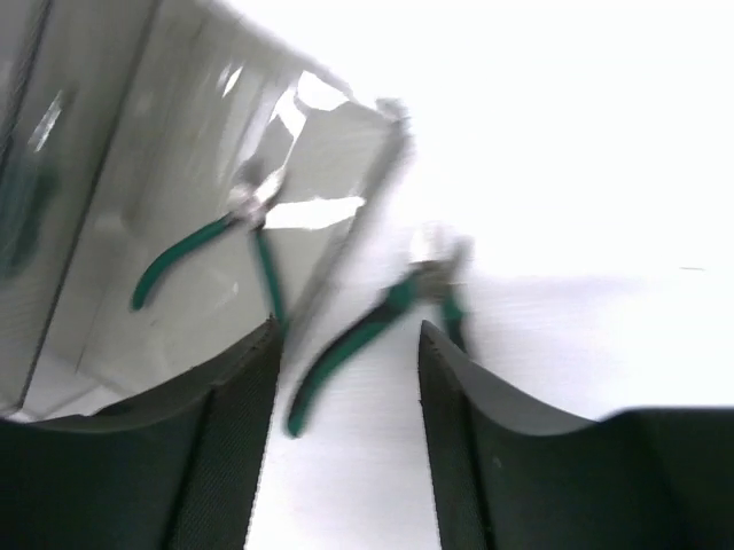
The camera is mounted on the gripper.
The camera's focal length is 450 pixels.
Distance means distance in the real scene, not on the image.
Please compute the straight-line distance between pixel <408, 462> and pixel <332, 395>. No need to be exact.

6 cm.

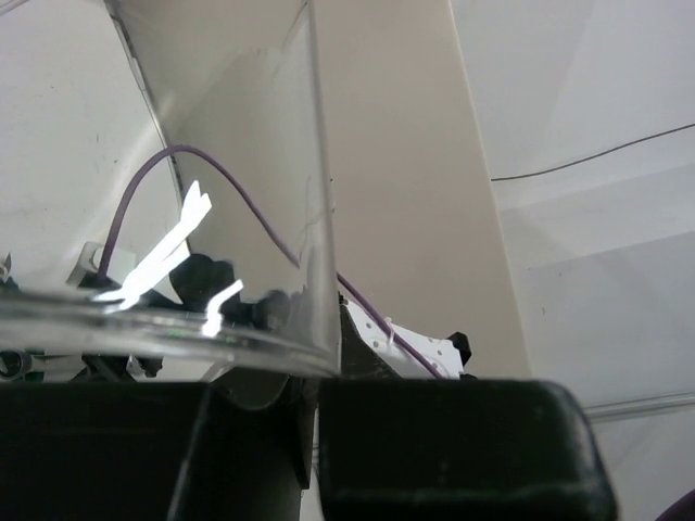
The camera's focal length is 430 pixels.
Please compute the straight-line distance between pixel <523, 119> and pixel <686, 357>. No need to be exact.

80 cm.

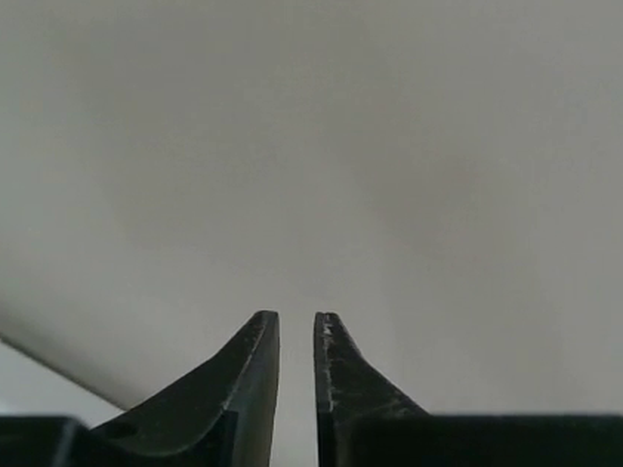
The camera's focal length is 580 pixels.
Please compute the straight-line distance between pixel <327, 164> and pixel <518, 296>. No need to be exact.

20 cm.

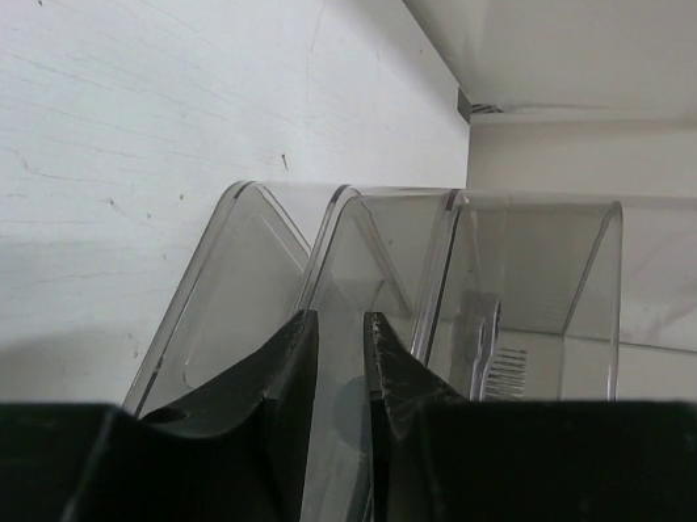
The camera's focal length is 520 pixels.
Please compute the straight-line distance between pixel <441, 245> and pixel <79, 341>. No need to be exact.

14 cm.

